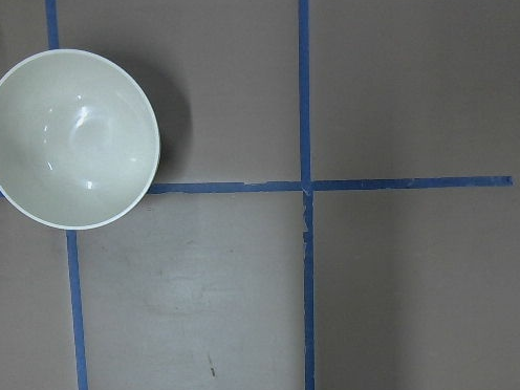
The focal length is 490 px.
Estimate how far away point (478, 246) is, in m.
0.507
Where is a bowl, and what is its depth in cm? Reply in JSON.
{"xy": [70, 137], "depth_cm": 48.4}
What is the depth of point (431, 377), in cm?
53.6
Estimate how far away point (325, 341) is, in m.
0.527
